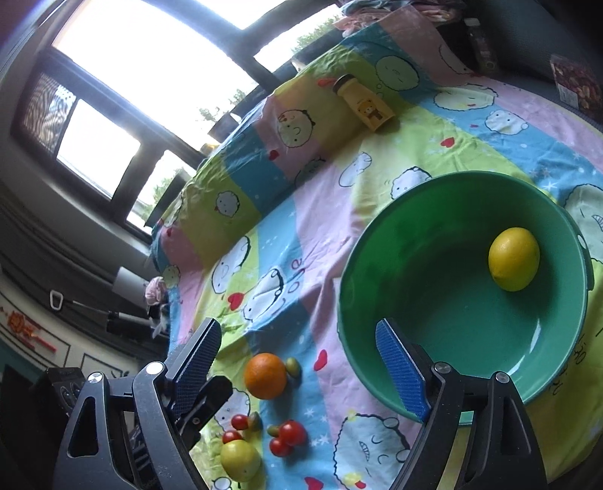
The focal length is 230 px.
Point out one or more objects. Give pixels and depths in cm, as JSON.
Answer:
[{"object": "green bowl", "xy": [351, 265], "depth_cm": 20.5}]

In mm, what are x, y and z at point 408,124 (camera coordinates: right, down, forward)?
(214, -260, 364)

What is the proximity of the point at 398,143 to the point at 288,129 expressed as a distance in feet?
0.837

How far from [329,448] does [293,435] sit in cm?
4.2

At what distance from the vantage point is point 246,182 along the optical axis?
571 mm

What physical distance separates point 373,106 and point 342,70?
0.470 feet

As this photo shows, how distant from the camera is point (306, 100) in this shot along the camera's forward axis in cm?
45.4

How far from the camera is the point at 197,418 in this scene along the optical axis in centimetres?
10.4

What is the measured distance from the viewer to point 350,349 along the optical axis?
15.8cm

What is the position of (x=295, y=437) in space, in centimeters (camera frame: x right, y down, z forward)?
(-0.5, 19.7, 19.9)

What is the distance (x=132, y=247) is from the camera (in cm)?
118.8

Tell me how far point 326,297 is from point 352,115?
1.362 ft

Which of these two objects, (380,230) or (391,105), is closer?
(380,230)

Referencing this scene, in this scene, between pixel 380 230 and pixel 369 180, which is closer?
pixel 380 230

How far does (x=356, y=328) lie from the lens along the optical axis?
0.606 feet

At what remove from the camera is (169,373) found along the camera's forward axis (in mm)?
69

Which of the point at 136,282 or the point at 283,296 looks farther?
the point at 136,282

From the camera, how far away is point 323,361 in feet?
0.810
